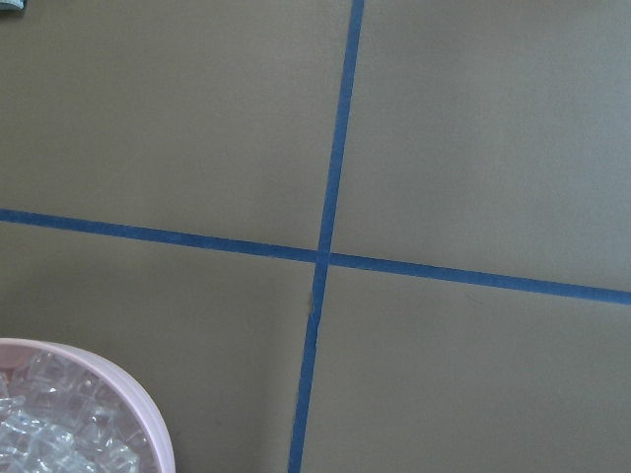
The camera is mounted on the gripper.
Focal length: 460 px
the spot at (10, 296) distance to camera (centimetres) ... 36.7
Euclidean the spot at (10, 296)–the spot at (392, 164) (centimetres) ... 32.8
the spot at (577, 134) depth estimate (centimetres) ... 37.2
the spot at (392, 164) camera depth (centimetres) ... 37.3
the spot at (422, 312) depth estimate (centimetres) ... 36.2
camera range to the spot at (119, 128) (centimetres) ... 37.9
the spot at (412, 353) camera range (centimetres) ... 35.9
